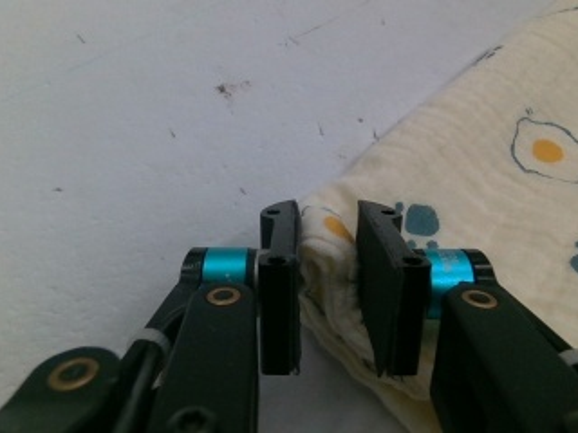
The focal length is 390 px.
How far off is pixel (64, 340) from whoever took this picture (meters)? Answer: Estimated at 0.099 m.
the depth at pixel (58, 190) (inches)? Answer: 4.7 in.
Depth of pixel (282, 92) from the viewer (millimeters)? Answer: Somewhere near 150 mm.
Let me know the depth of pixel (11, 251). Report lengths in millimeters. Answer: 107 mm.
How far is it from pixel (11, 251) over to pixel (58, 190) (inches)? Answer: Straight line: 0.9 in.
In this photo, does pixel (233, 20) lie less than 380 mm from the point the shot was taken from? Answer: yes
